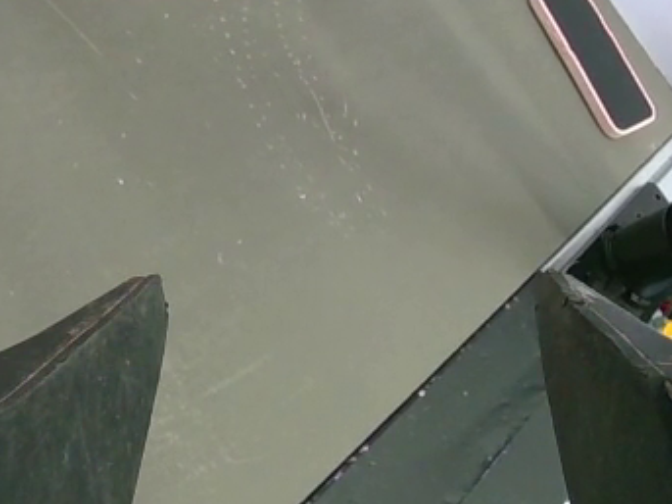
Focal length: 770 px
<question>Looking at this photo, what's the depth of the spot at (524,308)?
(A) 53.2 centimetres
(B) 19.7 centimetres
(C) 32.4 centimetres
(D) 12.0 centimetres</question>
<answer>A</answer>
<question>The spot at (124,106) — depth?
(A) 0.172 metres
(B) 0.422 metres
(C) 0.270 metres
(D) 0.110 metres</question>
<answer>B</answer>
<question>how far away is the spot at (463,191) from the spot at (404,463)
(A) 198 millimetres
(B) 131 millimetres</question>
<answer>A</answer>
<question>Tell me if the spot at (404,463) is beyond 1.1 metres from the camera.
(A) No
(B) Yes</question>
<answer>A</answer>
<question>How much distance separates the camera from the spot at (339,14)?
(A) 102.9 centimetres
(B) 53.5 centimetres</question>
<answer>B</answer>
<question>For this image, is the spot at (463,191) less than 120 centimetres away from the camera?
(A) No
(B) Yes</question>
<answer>B</answer>
